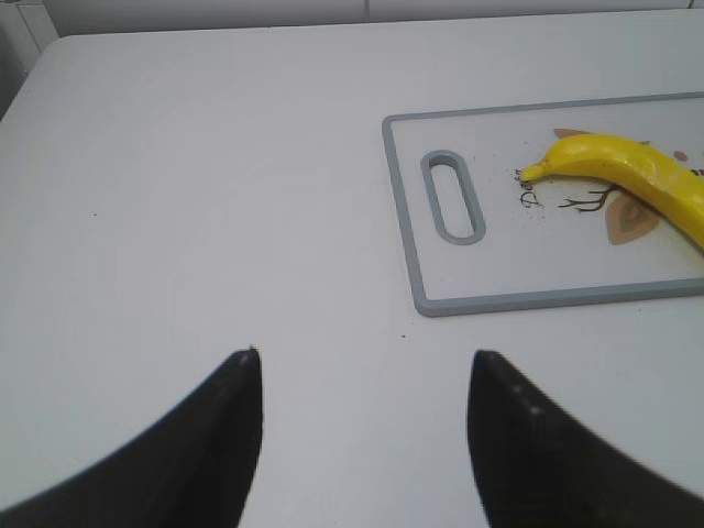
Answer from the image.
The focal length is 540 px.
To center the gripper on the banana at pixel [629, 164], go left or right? Looks like right.
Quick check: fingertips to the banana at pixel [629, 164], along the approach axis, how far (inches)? The banana at pixel [629, 164] is 13.0in ahead.
